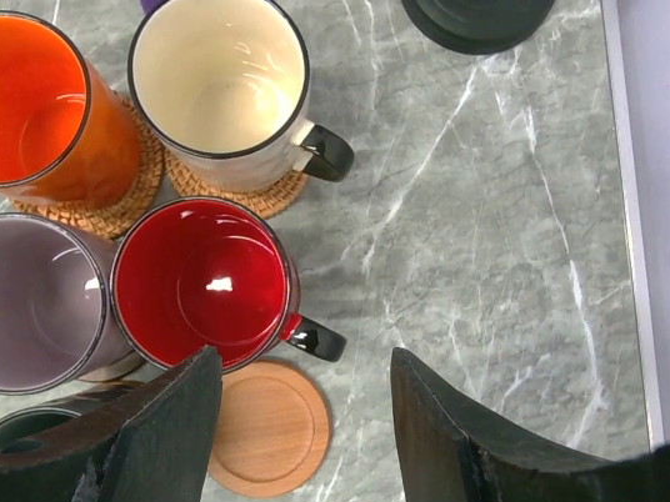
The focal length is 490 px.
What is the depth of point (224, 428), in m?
0.32
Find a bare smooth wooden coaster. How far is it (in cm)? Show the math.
Position in the image: (275, 431)
Edges: (262, 498), (284, 362)
Size in the image = √((284 − 262)² + (498 − 362)²) = 138 px
Physical size ≈ 9.0 cm
Depth = focal length × physical size ÷ size in the image = 490 × 9.0 ÷ 138 = 32.0 cm
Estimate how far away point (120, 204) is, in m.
0.32
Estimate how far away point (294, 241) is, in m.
0.33
